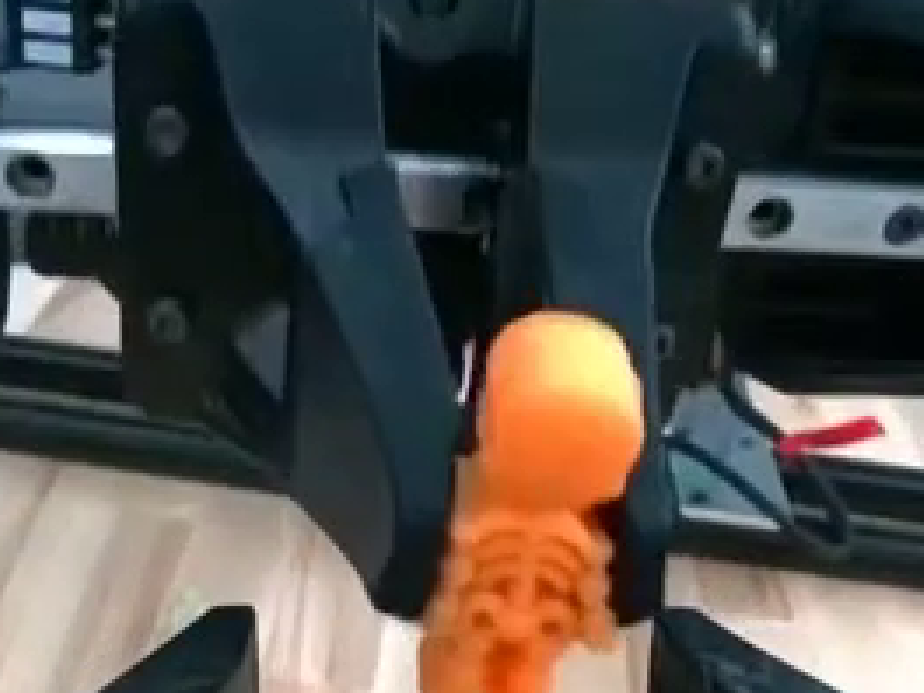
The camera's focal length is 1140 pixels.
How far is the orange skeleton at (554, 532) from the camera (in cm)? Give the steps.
Physical span ≈ 1.2 cm
Edges: (455, 508), (611, 546)
Span in pixels = √((611 - 455)² + (546 - 508)²) = 161 px
Depth = focal length × physical span / span in pixels = 1140 × 1.2 / 161 = 8.5 cm
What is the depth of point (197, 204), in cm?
13.5
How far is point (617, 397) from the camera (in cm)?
7.9
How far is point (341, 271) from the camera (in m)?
0.10
